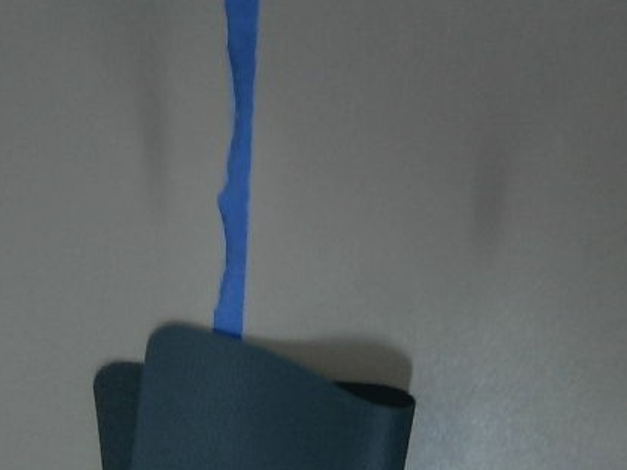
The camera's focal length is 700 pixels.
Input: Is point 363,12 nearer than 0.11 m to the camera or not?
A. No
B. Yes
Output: A.
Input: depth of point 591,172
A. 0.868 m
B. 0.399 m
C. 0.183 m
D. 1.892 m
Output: C.
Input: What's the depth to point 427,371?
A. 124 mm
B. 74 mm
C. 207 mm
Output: C.
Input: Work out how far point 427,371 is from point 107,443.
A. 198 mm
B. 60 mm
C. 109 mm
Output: C.
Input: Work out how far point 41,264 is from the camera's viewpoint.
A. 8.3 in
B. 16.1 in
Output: A.
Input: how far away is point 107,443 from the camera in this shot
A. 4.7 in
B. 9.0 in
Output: B.
